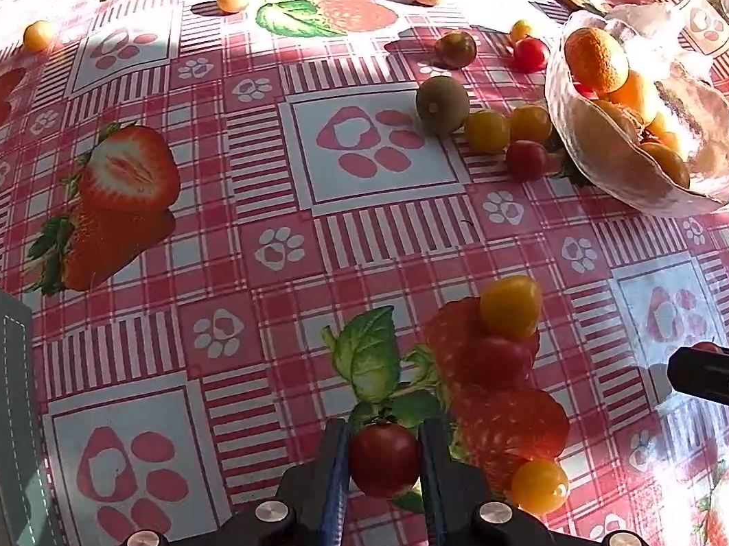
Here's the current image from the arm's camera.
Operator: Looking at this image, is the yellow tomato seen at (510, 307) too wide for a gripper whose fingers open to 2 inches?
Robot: no
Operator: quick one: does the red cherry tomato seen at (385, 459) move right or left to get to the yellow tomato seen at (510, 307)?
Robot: right
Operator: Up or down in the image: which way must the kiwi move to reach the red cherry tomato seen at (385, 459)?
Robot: down
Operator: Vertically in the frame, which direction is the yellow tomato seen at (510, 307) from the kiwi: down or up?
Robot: down
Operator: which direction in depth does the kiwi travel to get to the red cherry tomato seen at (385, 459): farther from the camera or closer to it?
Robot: closer
